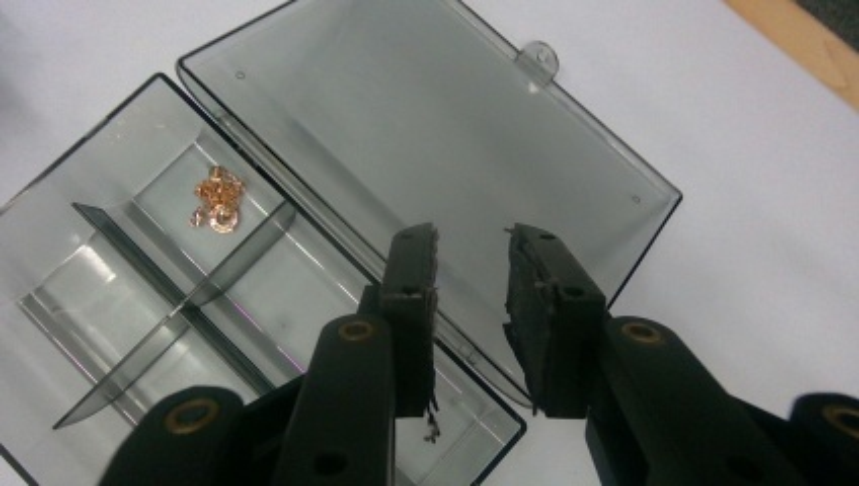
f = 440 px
What width must the gripper clear to close on the small latch seen at (537, 61) in inches? -> 0.8 in
How far away does the lid seen at (410, 124) sit from the point where this was shot in inches? -> 8.2 in
